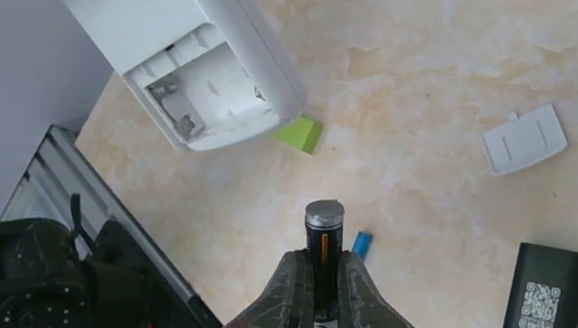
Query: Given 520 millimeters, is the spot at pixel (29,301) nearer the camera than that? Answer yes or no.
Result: Yes.
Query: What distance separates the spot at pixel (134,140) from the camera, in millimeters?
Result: 602 millimeters.
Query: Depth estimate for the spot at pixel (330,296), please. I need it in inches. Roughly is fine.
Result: 5 inches.
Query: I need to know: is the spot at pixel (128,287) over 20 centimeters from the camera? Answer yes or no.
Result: Yes.
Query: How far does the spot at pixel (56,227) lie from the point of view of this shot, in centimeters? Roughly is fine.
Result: 45 centimeters.
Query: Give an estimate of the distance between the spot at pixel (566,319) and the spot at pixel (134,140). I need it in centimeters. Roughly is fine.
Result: 47 centimeters.
